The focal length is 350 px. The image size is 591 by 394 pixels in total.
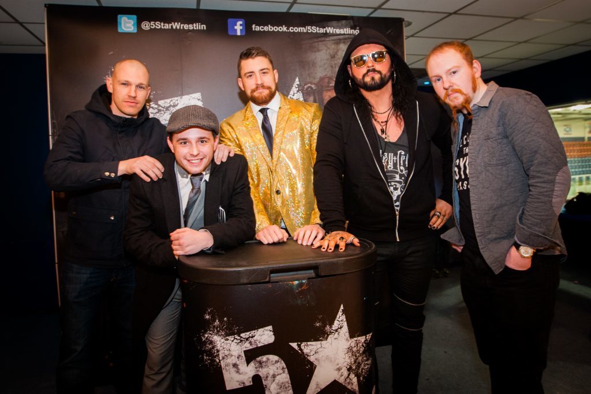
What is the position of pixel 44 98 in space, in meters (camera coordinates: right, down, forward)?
(-2.90, -1.13, 4.07)

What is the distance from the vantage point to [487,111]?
152cm

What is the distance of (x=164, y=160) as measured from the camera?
1622 mm

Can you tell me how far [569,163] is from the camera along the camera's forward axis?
18.9 ft

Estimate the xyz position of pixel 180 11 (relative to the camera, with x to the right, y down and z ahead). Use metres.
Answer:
(-0.96, -1.55, 2.94)

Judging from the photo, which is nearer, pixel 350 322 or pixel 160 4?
pixel 350 322

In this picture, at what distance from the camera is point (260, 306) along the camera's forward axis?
1.02 m

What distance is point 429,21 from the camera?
3.78m

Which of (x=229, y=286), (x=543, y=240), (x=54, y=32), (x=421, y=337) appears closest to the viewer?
(x=229, y=286)

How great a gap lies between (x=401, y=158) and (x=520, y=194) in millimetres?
556

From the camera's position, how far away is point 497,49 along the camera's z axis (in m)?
4.96

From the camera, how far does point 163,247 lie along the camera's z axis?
142 cm

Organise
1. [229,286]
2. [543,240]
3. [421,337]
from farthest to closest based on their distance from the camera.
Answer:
[421,337] → [543,240] → [229,286]

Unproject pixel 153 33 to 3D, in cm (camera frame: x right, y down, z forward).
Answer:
(-116, -134, 289)

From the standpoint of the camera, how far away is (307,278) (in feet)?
3.42

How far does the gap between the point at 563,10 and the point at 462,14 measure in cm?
108

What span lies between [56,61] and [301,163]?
220 centimetres

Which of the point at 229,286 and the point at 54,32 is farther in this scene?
the point at 54,32

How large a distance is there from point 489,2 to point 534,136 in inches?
108

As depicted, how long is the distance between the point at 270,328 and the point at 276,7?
296cm

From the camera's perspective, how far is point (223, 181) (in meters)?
1.62

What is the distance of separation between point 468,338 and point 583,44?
461cm

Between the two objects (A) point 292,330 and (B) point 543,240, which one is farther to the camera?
(B) point 543,240
